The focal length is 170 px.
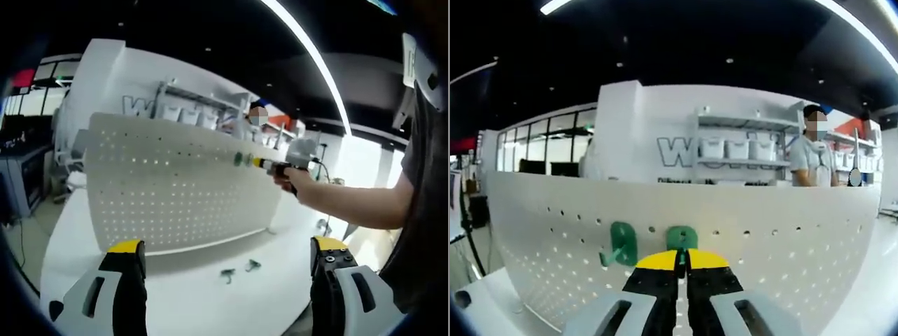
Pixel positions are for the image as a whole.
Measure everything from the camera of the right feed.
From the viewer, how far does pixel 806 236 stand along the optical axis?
0.360 feet

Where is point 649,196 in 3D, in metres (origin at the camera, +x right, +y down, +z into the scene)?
(-0.020, 0.022, 0.131)

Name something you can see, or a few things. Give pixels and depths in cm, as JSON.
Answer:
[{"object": "seated hook", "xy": [621, 245], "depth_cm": 13.4}, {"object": "pegboard", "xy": [782, 237], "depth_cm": 11.4}, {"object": "green hook", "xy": [681, 238], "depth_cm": 12.3}]

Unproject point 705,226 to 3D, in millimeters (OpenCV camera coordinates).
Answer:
(25, 46, 124)

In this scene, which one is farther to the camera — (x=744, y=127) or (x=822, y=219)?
(x=744, y=127)

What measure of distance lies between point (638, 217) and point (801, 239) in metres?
0.150

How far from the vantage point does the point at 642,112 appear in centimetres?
270.3

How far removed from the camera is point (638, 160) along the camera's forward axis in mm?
2710

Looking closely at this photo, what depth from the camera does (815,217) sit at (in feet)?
0.358

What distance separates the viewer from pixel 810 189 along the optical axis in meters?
0.111

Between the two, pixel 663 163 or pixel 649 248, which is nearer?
pixel 649 248

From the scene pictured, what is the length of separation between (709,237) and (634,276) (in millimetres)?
73

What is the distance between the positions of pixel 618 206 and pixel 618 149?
2.509 metres

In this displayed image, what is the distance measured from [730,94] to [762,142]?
3.597ft

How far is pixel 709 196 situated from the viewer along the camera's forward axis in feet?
0.408

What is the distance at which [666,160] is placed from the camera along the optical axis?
2657 mm

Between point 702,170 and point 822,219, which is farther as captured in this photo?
point 702,170

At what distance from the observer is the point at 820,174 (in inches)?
36.44
